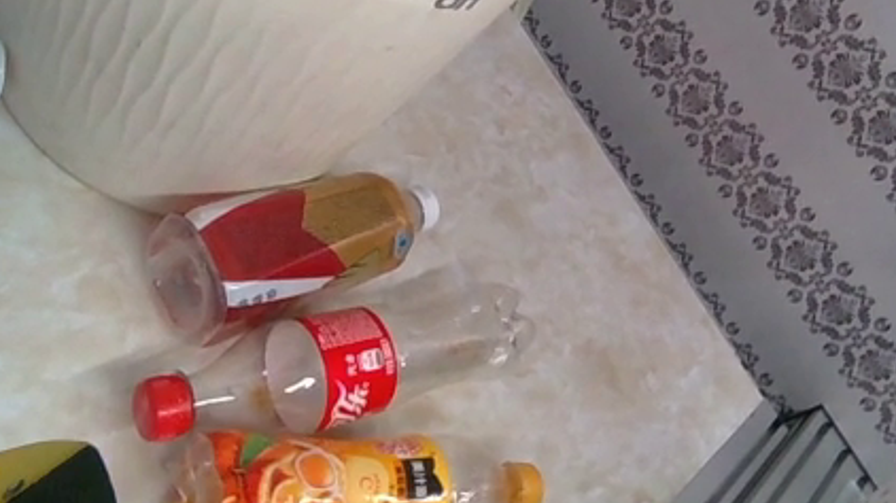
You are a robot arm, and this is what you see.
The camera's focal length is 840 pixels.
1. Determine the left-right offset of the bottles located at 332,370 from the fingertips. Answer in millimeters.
98 mm left
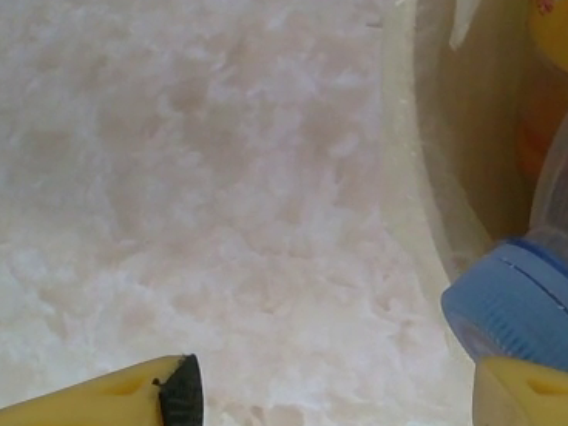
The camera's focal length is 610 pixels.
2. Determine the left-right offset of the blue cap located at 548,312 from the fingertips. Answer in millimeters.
31 mm right
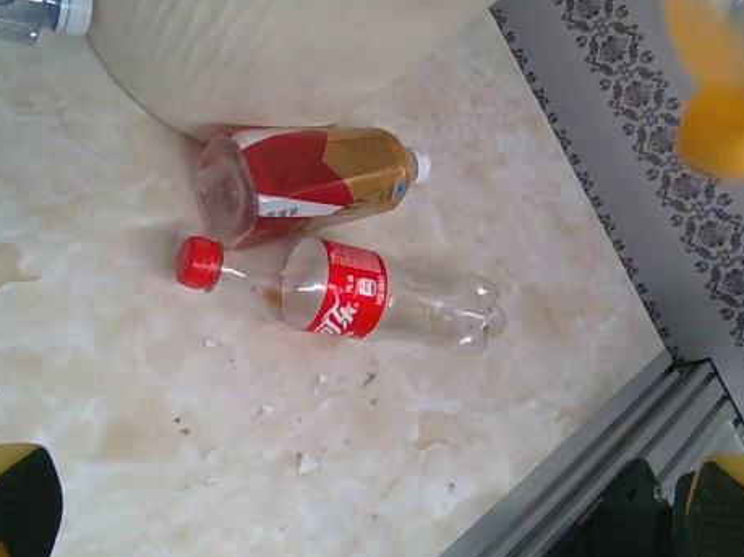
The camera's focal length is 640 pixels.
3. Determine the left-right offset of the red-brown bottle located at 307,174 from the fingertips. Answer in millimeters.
42 mm left
